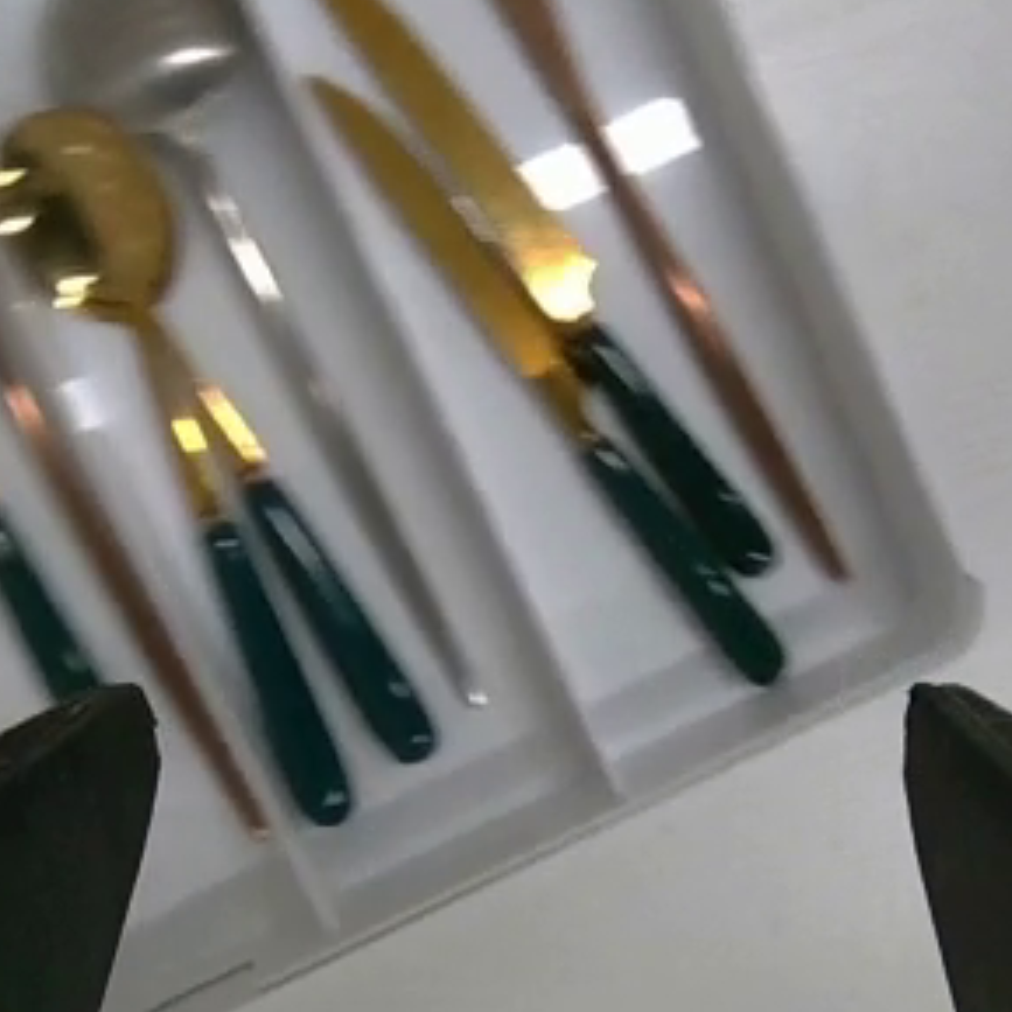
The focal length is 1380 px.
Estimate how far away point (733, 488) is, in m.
0.37
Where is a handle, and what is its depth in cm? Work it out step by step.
Position in the image: (709, 590)
Endpoints: (586, 439), (776, 676)
Span in the image = sqrt((776 - 586)**2 + (676 - 439)**2) = 304 px
Actual span ~ 8.2 cm
Depth = focal length * actual span / span in the image = 1380 * 8.2 / 304 = 37.2 cm
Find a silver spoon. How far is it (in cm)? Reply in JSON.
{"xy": [138, 29], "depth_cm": 33.0}
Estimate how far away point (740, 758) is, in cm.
38.4
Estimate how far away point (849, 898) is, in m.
0.40
